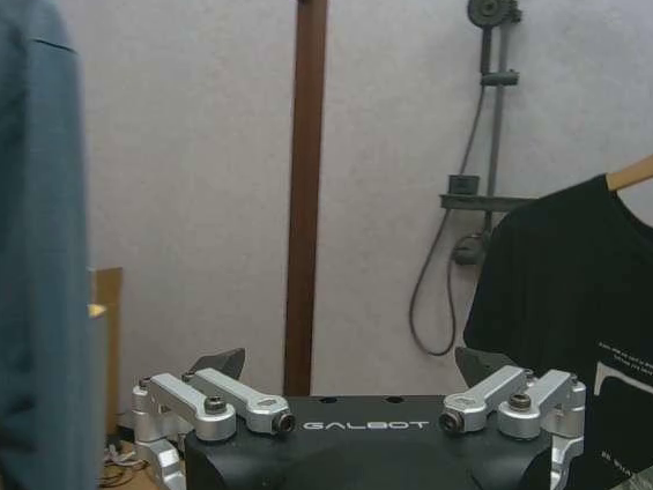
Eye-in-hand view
- Figure out whether point (x=573, y=62) or point (x=365, y=68) is nearer the camera.
- point (x=573, y=62)
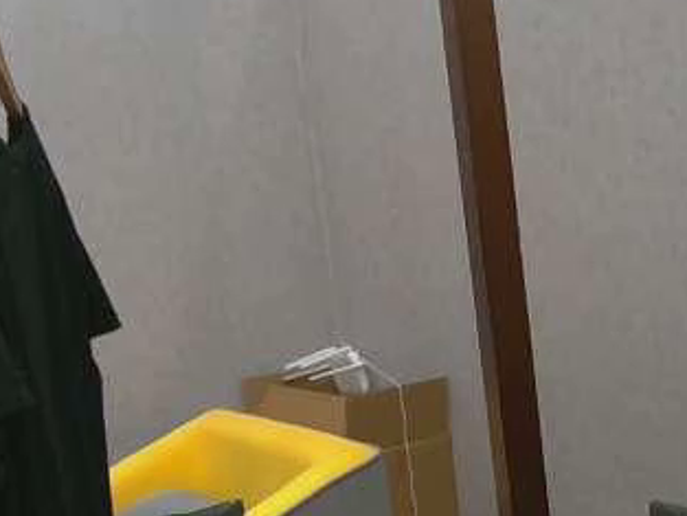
- Figure out whether point (x=141, y=97) or point (x=545, y=323) is nearer the camera.
- point (x=545, y=323)
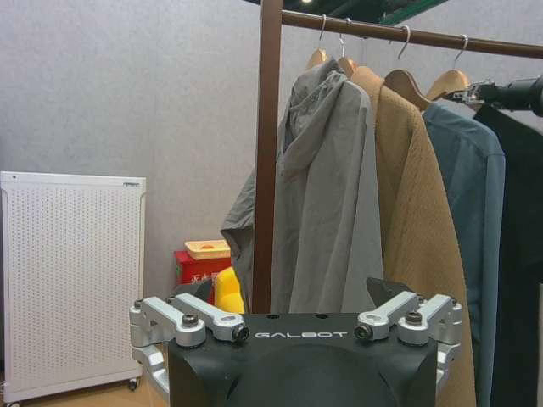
- Figure out whether point (x=170, y=41) or point (x=140, y=281) is nearer the camera.
- point (x=140, y=281)
